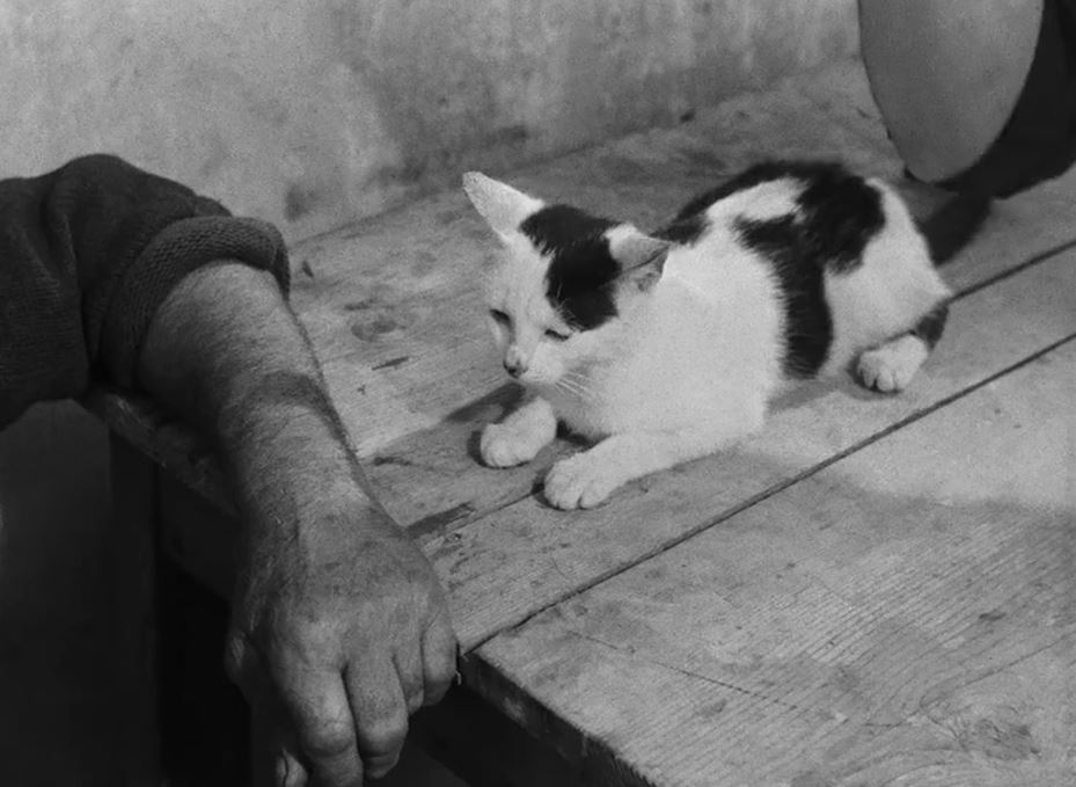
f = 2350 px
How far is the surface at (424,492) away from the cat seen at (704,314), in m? approximately 0.21 meters
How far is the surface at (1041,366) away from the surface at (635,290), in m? approximately 0.32 meters
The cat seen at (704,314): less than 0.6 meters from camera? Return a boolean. false
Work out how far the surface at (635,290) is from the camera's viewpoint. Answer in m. approximately 1.39 meters
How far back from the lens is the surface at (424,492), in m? approximately 1.41 meters
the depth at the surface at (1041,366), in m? approximately 1.54 meters
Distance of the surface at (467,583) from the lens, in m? approximately 1.33 meters
